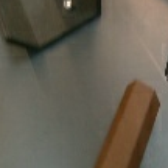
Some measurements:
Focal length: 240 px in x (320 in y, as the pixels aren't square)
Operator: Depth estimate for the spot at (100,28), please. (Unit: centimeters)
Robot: 27.2 cm.
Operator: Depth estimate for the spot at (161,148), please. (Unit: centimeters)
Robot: 21.7 cm.
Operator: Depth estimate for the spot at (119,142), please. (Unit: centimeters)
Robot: 19.3 cm.
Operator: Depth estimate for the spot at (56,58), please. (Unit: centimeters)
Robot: 26.1 cm.
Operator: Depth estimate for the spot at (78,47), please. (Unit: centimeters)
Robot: 26.5 cm.
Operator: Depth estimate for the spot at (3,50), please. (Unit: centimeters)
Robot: 27.0 cm.
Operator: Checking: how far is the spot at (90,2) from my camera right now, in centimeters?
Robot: 27.5 cm.
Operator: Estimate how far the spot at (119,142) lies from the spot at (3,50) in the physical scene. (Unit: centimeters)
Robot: 15.1 cm.
